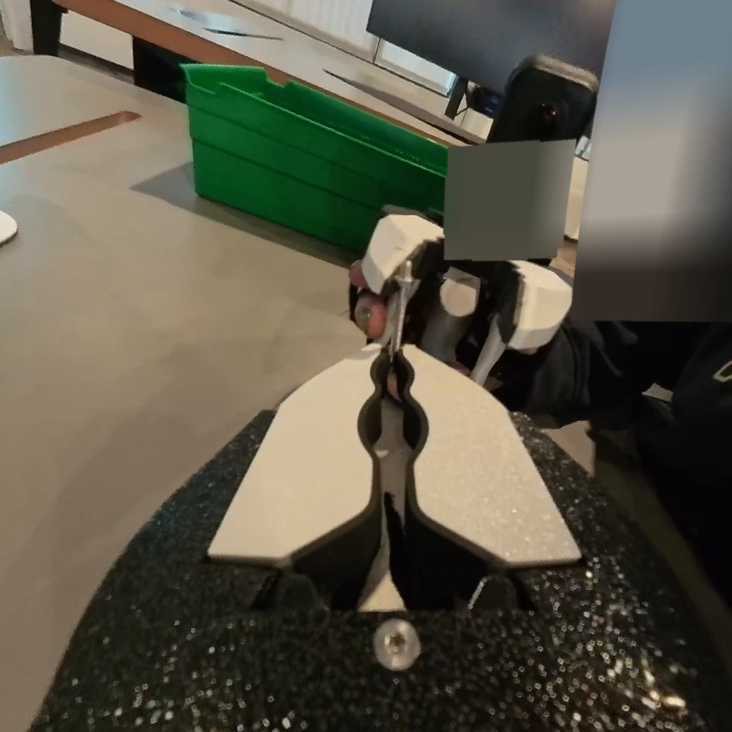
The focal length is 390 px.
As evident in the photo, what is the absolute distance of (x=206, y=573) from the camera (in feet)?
0.205

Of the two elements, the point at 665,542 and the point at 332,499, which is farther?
the point at 665,542

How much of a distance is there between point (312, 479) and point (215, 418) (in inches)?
5.41

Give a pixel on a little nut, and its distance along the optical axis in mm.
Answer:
(405, 279), 117 mm

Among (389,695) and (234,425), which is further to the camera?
(234,425)

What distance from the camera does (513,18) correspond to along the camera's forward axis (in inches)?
86.83

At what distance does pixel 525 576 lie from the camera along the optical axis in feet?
0.194

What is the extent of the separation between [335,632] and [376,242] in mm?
114

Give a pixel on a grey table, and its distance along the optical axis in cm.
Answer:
(82,314), 22.9 cm

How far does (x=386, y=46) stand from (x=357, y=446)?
4.269 m

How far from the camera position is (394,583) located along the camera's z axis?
16.0 cm

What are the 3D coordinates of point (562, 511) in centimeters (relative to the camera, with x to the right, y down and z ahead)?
(3.7, 2.7, 6.9)

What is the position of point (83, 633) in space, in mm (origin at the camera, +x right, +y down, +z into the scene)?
(-39, 38, 56)

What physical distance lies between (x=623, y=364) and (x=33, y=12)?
1.355 m

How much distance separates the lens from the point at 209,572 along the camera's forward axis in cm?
6.3

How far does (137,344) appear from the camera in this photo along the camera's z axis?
0.223m

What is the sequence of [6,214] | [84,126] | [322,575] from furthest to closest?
[84,126] > [6,214] > [322,575]

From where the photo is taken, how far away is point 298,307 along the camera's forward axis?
0.301 meters

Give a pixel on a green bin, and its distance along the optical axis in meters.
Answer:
(291, 165), 0.362 meters

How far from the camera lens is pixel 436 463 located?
3.16 inches
